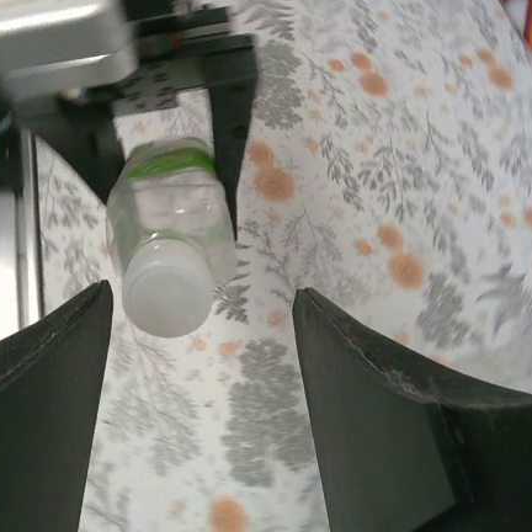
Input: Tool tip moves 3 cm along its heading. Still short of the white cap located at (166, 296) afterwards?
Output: no
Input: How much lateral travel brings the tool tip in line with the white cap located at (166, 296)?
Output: 1.3 cm to the left
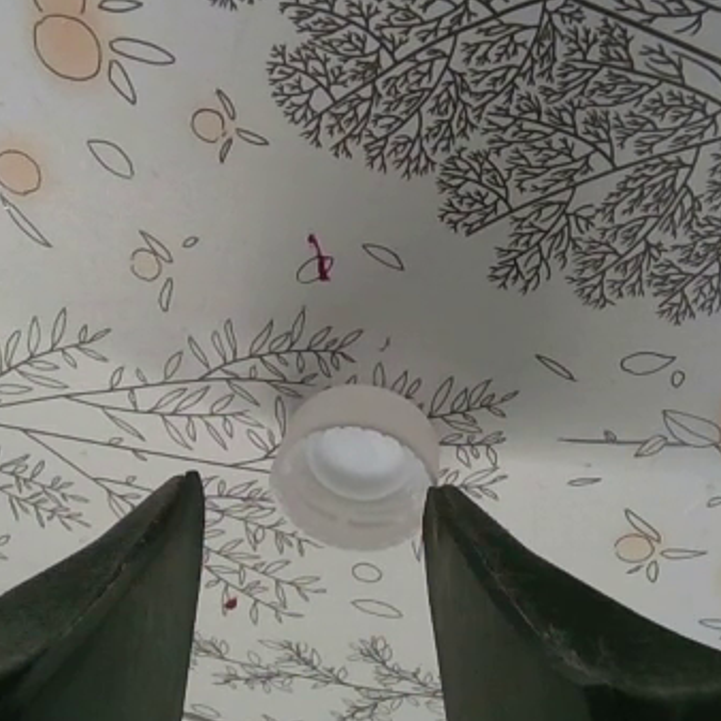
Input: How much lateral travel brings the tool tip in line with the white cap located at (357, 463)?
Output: 0.8 cm to the right
